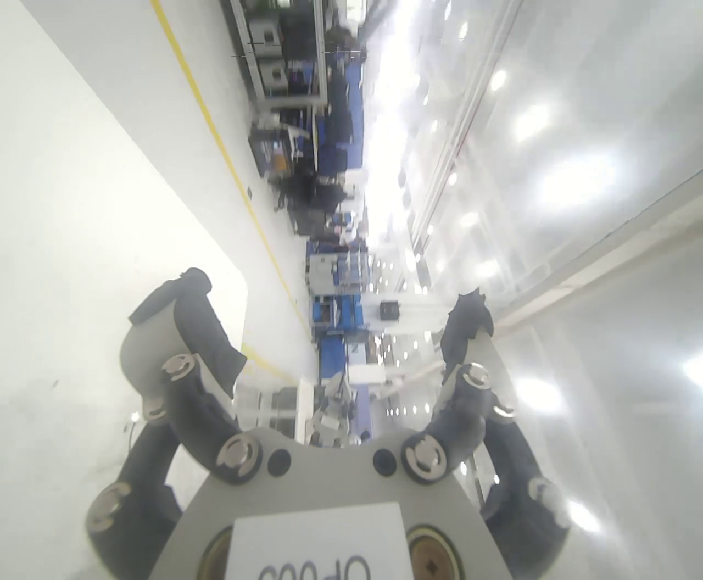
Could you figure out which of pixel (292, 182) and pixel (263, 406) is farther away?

pixel (292, 182)

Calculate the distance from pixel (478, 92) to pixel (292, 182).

~12.6 feet

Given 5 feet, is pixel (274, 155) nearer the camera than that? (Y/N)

N

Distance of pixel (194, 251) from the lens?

~1.9 feet

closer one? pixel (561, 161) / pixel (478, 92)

pixel (561, 161)

